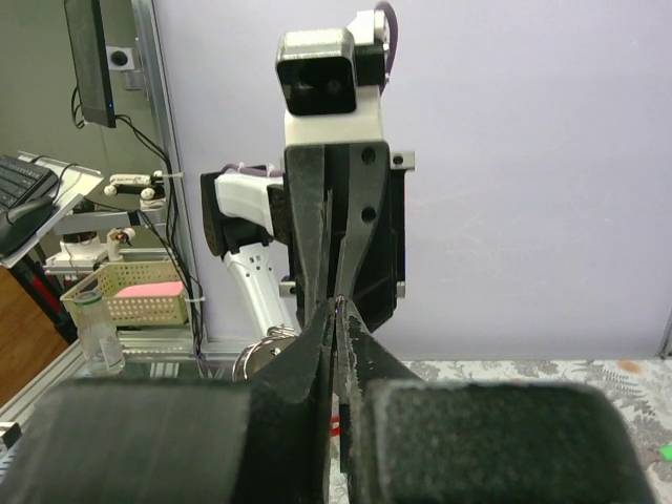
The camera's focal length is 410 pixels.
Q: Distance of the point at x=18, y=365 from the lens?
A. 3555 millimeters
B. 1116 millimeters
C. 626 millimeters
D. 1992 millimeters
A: D. 1992 millimeters
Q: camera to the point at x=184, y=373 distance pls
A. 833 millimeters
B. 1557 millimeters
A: A. 833 millimeters
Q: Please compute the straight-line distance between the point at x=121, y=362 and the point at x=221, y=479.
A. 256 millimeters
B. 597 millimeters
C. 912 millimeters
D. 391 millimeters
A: C. 912 millimeters
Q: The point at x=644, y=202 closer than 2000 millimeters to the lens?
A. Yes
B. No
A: A. Yes
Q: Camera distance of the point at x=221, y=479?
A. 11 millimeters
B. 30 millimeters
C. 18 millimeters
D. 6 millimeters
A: B. 30 millimeters
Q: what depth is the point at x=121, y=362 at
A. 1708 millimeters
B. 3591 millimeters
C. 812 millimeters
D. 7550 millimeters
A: C. 812 millimeters
